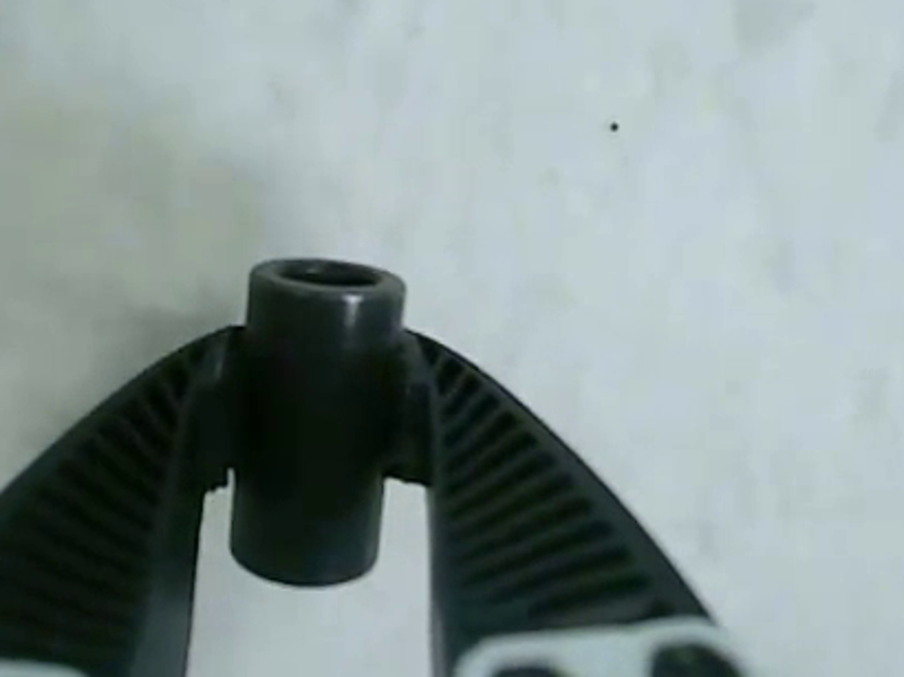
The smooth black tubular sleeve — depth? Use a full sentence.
The distance from the camera to the smooth black tubular sleeve is 4.7 inches.
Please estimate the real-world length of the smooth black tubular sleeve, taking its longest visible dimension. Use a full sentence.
The object referred to as the smooth black tubular sleeve is roughly 1.6 inches long.
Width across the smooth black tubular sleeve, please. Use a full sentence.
Measured across, the smooth black tubular sleeve comes to 0.7 inches.
